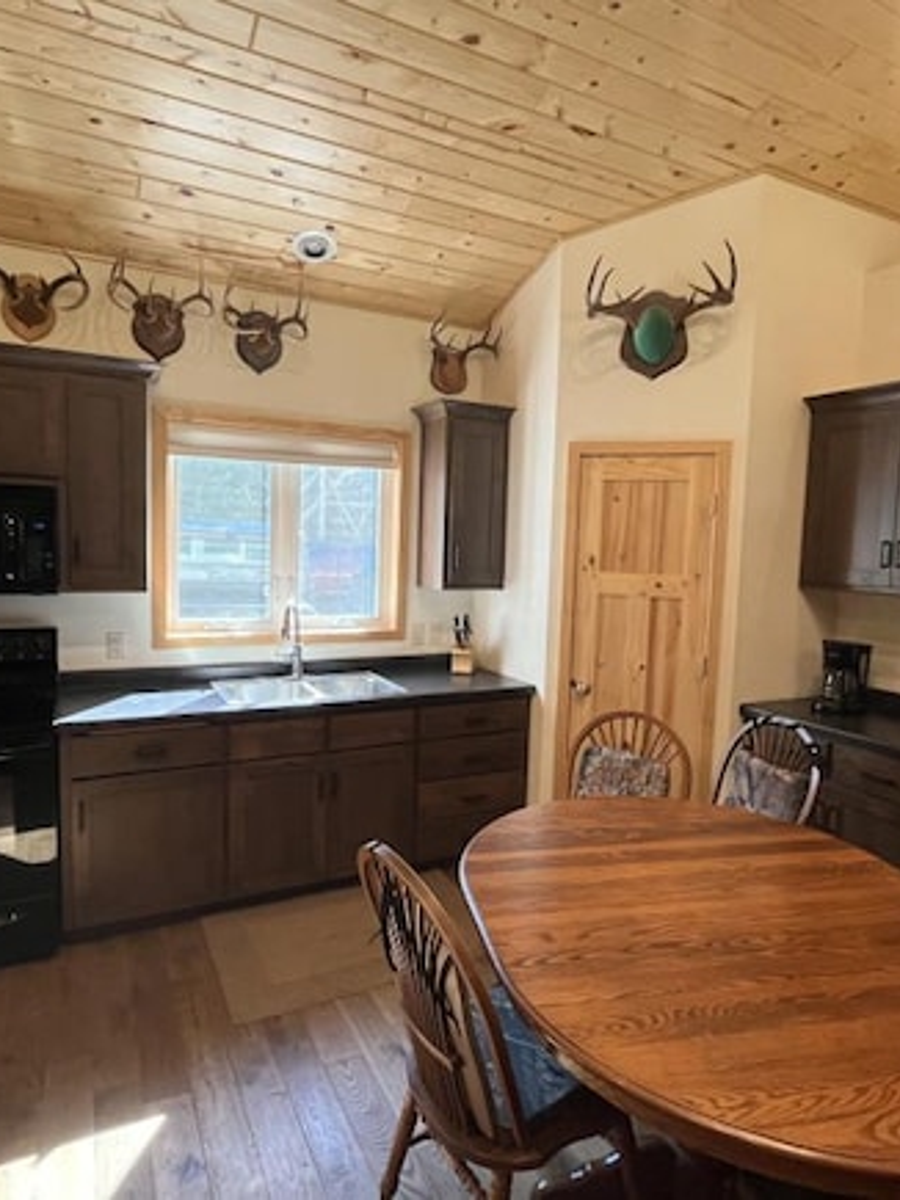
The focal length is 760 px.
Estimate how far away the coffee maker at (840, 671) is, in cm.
314.1
